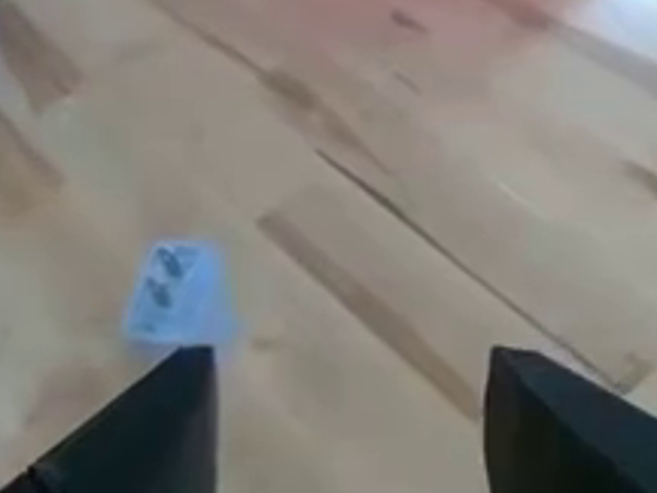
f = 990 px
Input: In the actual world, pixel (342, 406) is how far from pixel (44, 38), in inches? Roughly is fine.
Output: 10
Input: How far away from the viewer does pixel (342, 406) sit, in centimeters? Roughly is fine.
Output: 36
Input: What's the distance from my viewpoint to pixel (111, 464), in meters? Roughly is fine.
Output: 0.08
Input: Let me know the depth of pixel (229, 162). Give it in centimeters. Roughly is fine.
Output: 44
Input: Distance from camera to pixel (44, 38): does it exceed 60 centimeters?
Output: nope
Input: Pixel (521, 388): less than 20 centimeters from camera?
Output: yep
